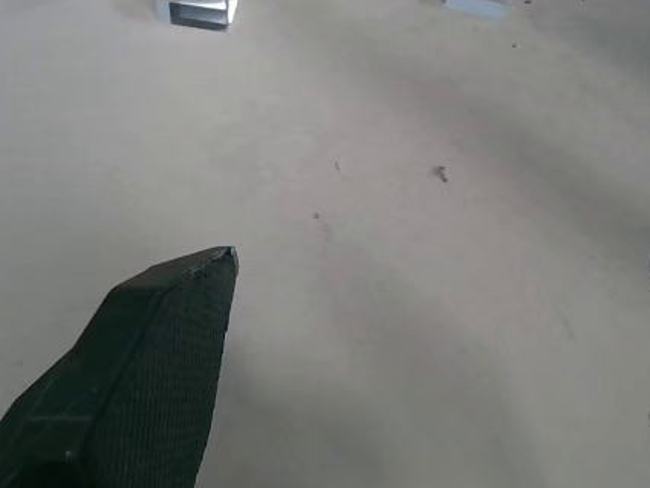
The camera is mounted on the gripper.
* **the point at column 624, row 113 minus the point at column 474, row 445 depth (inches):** 3.9
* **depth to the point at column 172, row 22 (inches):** 10.4
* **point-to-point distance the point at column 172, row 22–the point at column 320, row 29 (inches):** 2.5
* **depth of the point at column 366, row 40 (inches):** 10.6
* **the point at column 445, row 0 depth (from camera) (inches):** 11.5
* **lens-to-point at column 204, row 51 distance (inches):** 10.0
